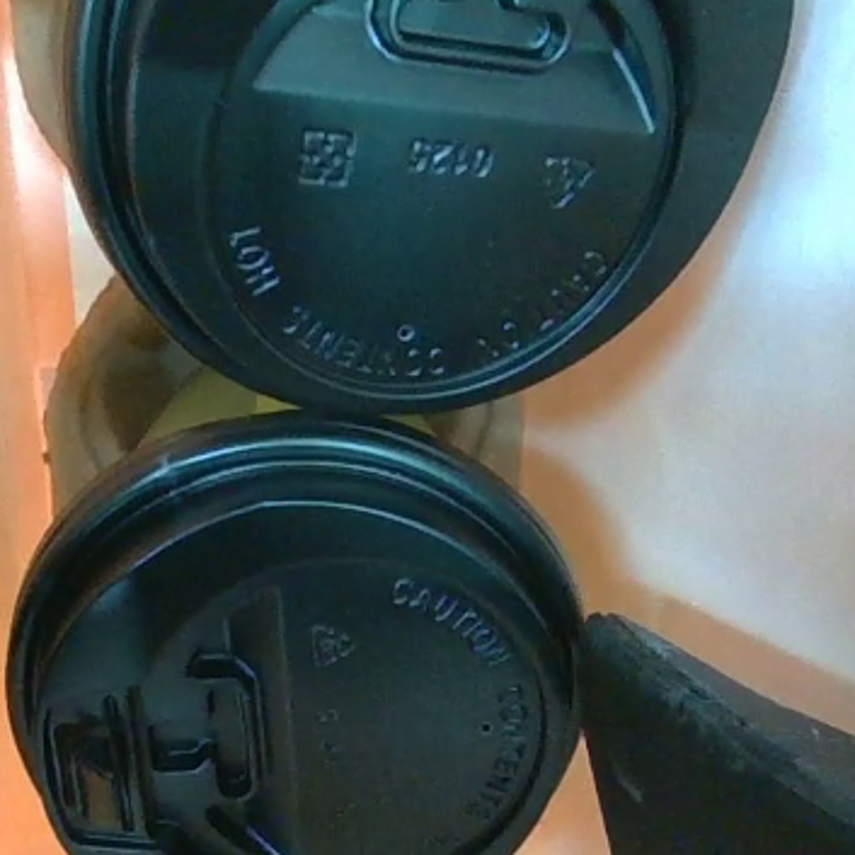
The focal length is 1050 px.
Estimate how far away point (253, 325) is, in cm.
12.4
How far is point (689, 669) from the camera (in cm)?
11.9
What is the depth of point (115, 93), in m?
0.111
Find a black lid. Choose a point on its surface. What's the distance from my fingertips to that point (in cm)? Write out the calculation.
Where the fingertips would meet: at (273, 643), depth ≈ 14.9 cm
Black lid: at (296, 650), depth ≈ 13.6 cm
Forward = object depth - fingertip depth = 13.6 - 14.9 = -1.3 cm
Right of the fingertips ≈ 0.3 cm
Down from the fingertips ≈ -0.1 cm
Straight-line distance = √(forward² + right² + down²) = √((-1.3)² + 0.3² + (-0.1)²) = 1.3 cm
